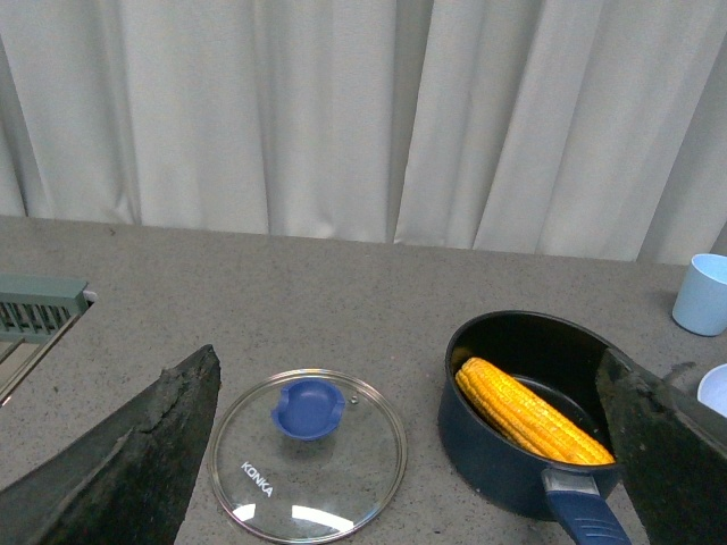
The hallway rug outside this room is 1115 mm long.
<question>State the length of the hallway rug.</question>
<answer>1115 mm</answer>
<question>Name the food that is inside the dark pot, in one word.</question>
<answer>Corn</answer>
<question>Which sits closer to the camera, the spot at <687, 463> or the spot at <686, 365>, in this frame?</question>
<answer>The spot at <687, 463>.</answer>
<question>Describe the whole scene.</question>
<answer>A grey speckled surface in front of a pale curtain holds a dark pot with a yellow ear of corn in it and a round glass lid with a blue knob. A light blue cup and part of a white round item are at the right, and a grey-green item with slots is partly visible at the left. Dark gripper fingers reach in from the lower left and lower right.</answer>
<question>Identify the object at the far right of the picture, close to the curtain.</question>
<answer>It is a light blue cup.</answer>
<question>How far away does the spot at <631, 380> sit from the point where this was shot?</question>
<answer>8.7 cm.</answer>
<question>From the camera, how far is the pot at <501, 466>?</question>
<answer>33.7 cm.</answer>
